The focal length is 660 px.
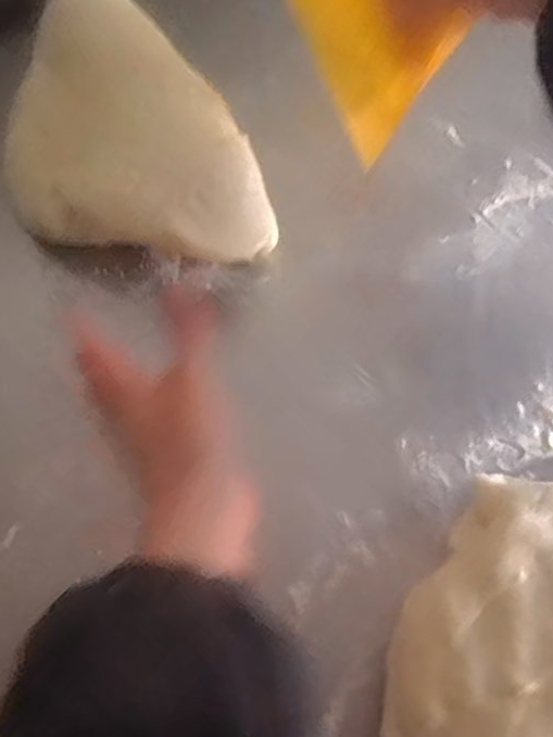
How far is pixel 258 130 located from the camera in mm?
481

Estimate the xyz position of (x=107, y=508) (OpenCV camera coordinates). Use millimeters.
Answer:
(-95, 79, 369)

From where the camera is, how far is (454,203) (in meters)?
0.46

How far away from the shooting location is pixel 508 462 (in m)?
0.38

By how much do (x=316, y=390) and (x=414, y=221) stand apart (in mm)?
139

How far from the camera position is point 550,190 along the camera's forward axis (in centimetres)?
45.7

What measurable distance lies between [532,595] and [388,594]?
7.8cm

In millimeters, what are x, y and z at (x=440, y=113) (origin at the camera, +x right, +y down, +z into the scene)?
(117, -183, 485)

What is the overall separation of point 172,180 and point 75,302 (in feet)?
0.34

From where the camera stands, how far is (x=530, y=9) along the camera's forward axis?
0.34 m

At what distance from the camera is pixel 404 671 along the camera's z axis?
30.8 cm

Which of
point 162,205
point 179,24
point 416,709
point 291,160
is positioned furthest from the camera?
point 179,24

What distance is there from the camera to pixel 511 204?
0.45 meters

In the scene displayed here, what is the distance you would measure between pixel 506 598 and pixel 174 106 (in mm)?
331

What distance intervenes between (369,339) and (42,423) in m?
0.20

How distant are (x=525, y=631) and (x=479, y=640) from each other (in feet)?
0.07

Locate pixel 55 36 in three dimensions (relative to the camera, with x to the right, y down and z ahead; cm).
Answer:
(-15.6, -23.4, 46.6)

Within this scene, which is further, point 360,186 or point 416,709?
point 360,186

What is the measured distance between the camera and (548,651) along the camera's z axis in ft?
0.94

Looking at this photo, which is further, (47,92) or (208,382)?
(47,92)

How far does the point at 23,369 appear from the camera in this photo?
40.4 cm

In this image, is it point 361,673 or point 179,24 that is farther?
point 179,24

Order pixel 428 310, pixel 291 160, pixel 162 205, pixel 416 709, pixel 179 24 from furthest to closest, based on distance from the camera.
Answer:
1. pixel 179 24
2. pixel 291 160
3. pixel 428 310
4. pixel 162 205
5. pixel 416 709
